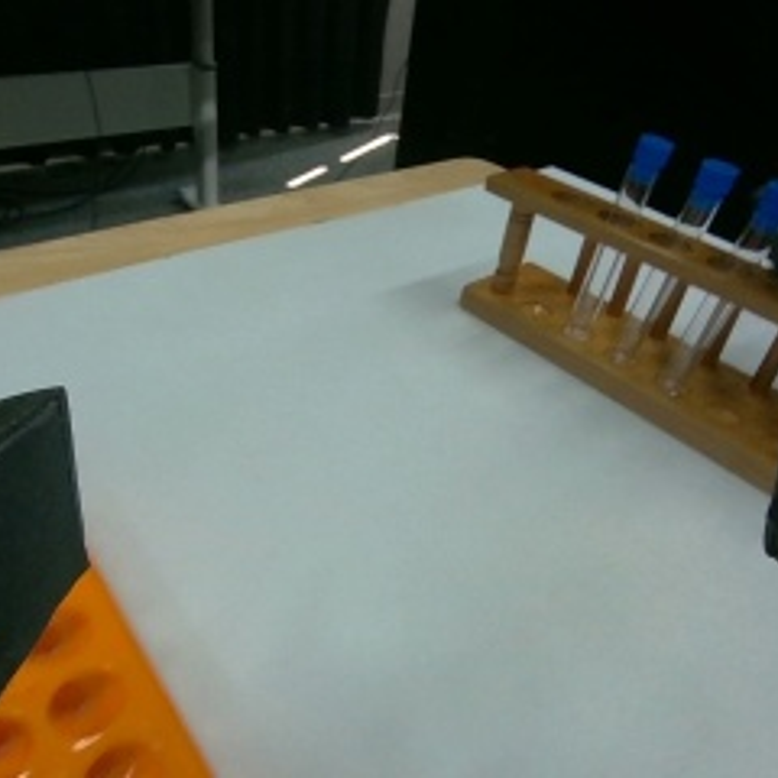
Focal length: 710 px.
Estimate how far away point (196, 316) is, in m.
0.41
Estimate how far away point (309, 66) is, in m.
2.41
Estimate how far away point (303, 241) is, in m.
0.50
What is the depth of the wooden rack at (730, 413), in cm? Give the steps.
Physical size ≈ 9.1 cm
Opposite edges: (672, 433), (745, 260)
Apparent size = √((745 − 672)² + (433 − 260)²) = 188 px
Distance from the camera = focal length × physical size / apparent size = 710 × 9.1 / 188 = 34.4 cm
